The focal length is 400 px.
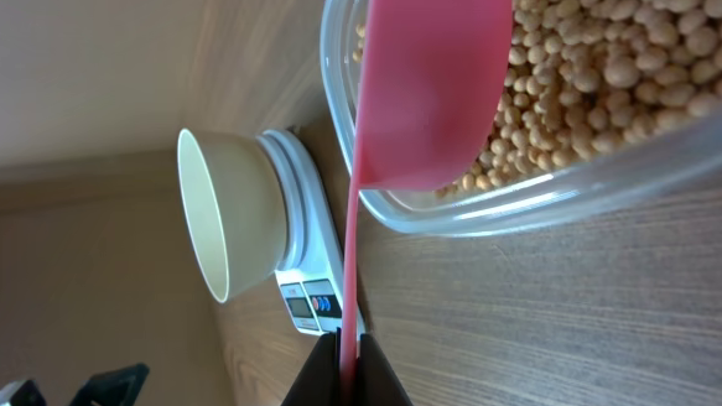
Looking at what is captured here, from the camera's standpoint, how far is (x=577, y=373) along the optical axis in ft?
0.63

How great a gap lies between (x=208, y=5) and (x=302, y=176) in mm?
386

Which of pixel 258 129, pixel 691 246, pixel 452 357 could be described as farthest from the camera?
pixel 258 129

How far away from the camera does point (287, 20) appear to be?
37.4 cm

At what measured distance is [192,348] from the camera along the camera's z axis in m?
1.06

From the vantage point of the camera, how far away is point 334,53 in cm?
18.4

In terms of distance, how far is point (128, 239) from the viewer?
1.03 meters

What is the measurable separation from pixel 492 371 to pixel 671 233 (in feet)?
0.43

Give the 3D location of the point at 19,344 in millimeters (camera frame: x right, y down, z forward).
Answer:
(-802, 333, 905)

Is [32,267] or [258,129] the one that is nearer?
[258,129]

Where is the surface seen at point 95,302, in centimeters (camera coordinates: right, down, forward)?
(-66.9, 25.2, 98.2)

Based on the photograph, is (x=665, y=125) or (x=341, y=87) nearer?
(x=665, y=125)

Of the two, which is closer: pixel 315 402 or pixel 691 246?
pixel 315 402

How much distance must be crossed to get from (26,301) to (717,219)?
48.41 inches

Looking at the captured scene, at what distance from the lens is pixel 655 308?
0.519 feet

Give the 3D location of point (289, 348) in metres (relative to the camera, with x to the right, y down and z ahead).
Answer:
(-0.103, 0.207, 0.566)

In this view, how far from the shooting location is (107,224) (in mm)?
1018

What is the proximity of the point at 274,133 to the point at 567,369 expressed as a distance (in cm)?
30.7

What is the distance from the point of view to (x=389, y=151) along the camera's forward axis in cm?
9.8

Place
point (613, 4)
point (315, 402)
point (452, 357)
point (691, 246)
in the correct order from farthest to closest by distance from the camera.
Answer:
1. point (452, 357)
2. point (691, 246)
3. point (613, 4)
4. point (315, 402)

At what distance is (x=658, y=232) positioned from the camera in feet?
0.50

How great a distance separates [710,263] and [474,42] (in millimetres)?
120

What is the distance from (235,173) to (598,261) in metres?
0.26
